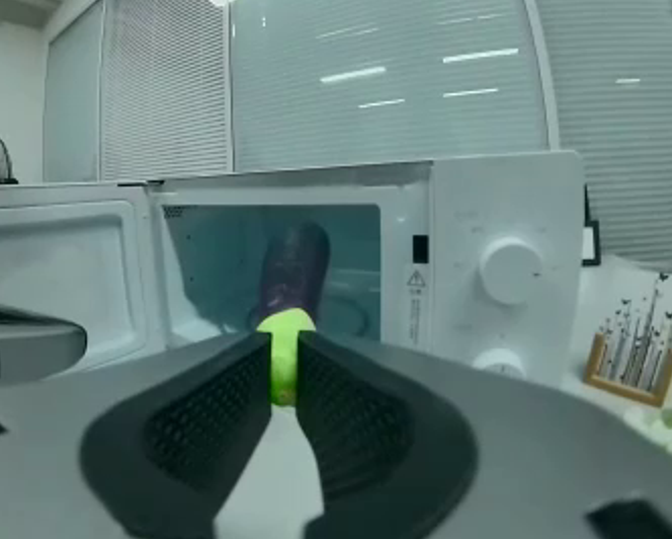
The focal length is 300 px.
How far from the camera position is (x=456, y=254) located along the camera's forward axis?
0.203m

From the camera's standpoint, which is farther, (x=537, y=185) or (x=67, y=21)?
(x=67, y=21)

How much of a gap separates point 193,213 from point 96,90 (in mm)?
1822

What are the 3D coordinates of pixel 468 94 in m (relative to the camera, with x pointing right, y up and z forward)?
(0.399, 0.473, 0.760)

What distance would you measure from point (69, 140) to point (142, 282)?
215.5 cm

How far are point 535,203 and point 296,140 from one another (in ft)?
3.032

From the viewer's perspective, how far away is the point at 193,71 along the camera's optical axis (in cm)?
103.2

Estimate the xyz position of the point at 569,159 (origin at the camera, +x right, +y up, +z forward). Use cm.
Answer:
(14.6, 5.7, 16.1)

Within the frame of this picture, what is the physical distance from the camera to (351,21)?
77.9cm

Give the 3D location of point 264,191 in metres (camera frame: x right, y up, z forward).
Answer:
(-0.068, 0.073, 0.280)

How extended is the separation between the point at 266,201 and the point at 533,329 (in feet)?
0.784

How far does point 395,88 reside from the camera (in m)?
0.814

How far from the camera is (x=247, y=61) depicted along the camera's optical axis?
935 millimetres

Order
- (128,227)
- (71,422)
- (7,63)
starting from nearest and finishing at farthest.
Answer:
(71,422) < (128,227) < (7,63)

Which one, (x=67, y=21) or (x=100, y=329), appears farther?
(x=67, y=21)

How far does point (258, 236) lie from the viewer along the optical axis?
570 mm

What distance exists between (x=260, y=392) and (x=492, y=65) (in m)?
0.975

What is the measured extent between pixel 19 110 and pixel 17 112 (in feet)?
0.087

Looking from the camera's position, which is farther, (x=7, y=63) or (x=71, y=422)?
(x=7, y=63)

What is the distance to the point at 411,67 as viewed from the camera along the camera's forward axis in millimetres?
780

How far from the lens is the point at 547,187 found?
170 mm

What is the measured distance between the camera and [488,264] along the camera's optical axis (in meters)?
0.188

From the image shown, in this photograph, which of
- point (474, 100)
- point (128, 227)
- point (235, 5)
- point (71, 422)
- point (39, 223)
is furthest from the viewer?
point (235, 5)
